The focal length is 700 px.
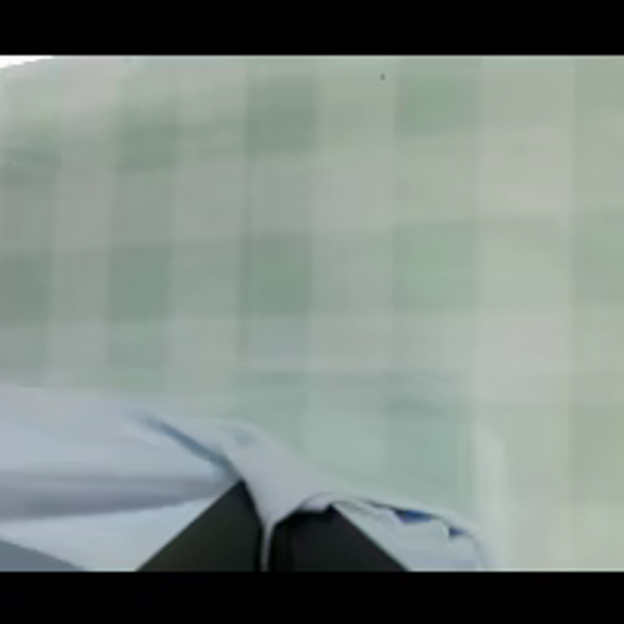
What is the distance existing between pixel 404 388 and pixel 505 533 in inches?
3.03

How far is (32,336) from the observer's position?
15.44 inches

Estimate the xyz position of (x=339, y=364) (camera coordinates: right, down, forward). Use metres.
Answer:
(0.013, 0.025, 0.341)

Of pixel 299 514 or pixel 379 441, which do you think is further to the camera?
pixel 379 441

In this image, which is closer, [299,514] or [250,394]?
[299,514]

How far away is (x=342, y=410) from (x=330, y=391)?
1.1 cm

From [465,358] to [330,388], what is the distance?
65 millimetres

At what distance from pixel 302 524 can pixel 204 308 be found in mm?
226

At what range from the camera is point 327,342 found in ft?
1.128

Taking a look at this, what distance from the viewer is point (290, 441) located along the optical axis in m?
0.345

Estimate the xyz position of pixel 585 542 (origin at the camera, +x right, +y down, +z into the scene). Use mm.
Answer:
(115, 98, 303)

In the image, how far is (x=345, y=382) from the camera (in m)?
0.339

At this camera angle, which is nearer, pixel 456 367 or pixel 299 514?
pixel 299 514

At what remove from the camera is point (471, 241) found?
33.3 cm

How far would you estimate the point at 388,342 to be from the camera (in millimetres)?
336

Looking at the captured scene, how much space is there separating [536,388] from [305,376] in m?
0.105

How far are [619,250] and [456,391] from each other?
0.091 m

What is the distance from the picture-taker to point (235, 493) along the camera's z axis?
17.2cm

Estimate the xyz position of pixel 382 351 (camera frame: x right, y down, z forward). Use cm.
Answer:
(3.3, 1.9, 33.6)

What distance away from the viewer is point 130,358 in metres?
0.373

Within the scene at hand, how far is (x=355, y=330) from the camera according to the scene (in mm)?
341
